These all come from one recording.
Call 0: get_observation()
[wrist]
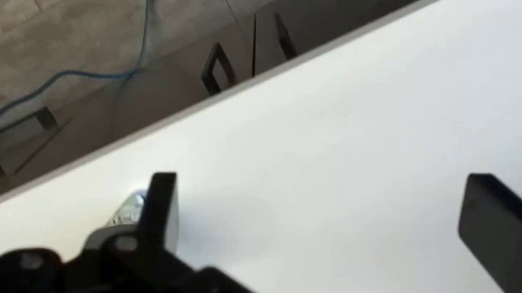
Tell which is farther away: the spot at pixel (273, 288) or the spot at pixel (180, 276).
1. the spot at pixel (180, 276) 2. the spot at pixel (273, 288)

2

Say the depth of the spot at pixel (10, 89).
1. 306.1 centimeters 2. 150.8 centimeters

2

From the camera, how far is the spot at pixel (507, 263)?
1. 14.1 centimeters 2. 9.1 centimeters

1

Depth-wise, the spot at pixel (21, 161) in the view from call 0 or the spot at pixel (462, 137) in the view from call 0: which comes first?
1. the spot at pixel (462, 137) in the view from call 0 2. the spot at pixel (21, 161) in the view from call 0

1

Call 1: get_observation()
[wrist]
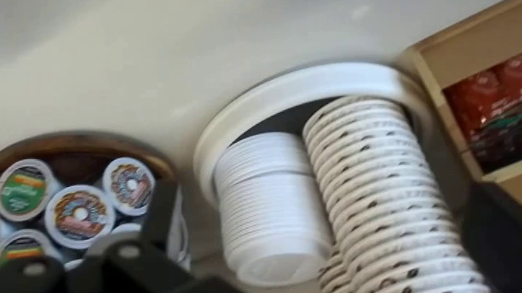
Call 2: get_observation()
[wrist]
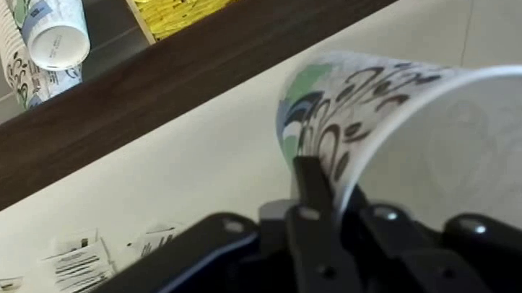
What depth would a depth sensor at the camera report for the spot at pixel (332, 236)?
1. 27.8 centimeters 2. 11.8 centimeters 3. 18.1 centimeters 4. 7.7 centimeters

2

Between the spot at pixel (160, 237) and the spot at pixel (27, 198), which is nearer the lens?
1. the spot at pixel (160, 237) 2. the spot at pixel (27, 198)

2

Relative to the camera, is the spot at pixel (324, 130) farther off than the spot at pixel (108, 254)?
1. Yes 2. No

2

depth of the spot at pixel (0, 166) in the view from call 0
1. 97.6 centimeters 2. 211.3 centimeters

1

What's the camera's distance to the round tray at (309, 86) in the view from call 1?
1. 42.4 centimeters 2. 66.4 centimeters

1

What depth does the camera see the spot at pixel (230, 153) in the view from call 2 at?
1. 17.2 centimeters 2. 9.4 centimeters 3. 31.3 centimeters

3

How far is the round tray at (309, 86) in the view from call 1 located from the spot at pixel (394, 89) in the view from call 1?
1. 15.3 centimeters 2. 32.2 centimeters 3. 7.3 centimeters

3

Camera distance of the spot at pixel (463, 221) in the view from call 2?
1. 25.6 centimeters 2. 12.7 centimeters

2

